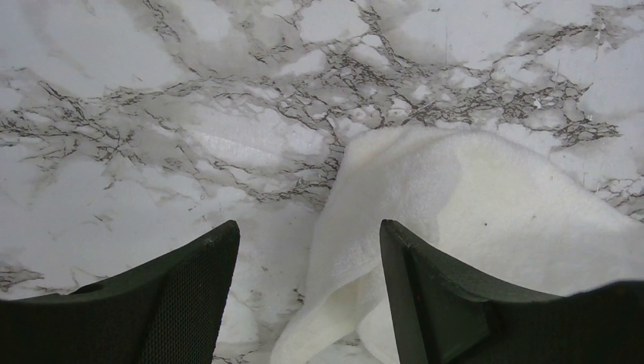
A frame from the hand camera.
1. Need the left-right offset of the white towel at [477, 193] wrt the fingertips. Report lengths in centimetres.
14.0 right
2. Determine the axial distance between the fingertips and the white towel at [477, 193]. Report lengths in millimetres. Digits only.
94
